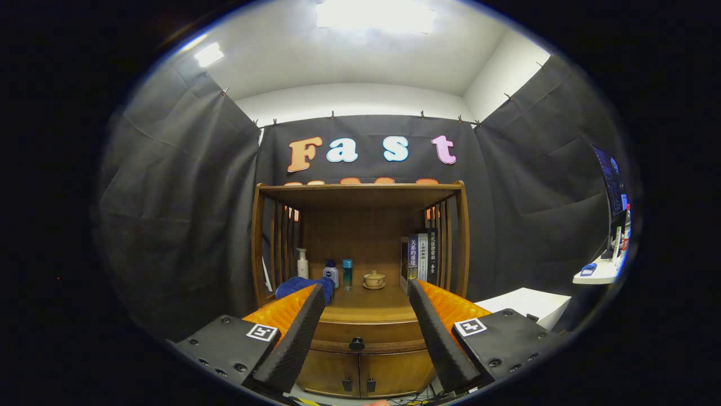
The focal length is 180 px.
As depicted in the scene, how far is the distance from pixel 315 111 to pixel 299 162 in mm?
738

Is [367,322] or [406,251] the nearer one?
[367,322]

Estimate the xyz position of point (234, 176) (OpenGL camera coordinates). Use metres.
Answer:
(-0.948, 0.233, -1.036)

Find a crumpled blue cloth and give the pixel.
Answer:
(298, 286)

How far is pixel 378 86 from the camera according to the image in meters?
1.60

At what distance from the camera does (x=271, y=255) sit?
1.709ft

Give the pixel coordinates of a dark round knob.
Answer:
[356, 343]

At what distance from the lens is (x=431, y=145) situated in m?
1.15

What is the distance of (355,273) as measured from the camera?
2.480ft

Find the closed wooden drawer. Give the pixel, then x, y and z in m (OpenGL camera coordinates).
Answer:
[388, 337], at (0.065, -0.426, -0.371)

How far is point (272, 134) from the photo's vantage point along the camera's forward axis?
1297mm

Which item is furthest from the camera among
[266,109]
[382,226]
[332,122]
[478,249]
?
[266,109]

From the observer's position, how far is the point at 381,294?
2.063 feet

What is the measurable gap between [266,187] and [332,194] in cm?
19.8

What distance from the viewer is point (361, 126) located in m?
1.22

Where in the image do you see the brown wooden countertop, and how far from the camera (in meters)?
[369,309], 0.493 meters

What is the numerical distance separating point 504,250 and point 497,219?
0.928ft

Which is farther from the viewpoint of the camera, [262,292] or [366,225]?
[366,225]

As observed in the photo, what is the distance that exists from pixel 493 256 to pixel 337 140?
1.48 meters

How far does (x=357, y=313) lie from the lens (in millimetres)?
461

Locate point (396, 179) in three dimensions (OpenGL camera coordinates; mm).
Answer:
(193, 181, -1107)
